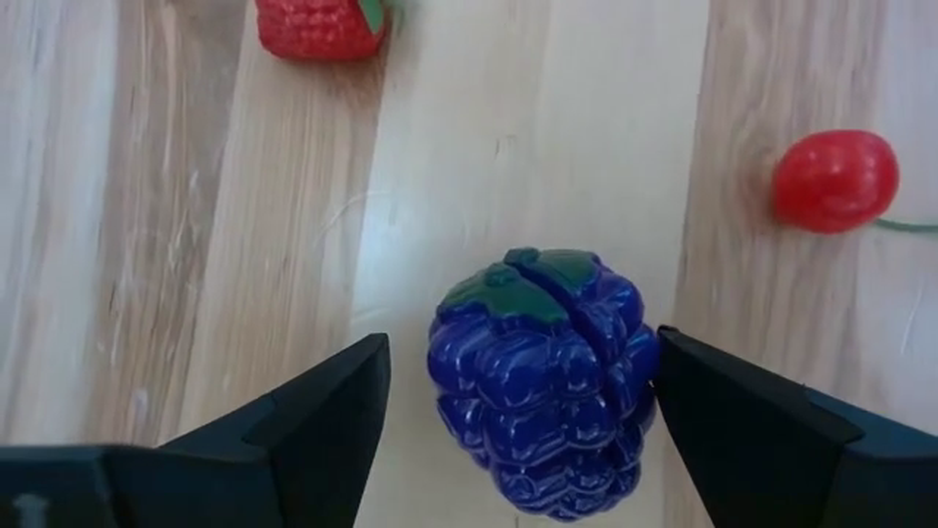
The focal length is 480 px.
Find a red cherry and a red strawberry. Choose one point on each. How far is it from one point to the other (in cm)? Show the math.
Red cherry: pixel (836, 178), depth ~ 10.8 cm
Red strawberry: pixel (324, 30), depth ~ 11.4 cm
Offset across the image ~ 12.5 cm
Depth offset = 11.4 - 10.8 = 0.6 cm
Straight-line distance = sqrt(offset across the image**2 + depth offset**2) = sqrt(12.5**2 + 0.6**2) = 12.5 cm
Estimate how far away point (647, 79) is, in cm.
13.1
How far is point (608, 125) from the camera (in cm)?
13.1
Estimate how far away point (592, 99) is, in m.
0.131
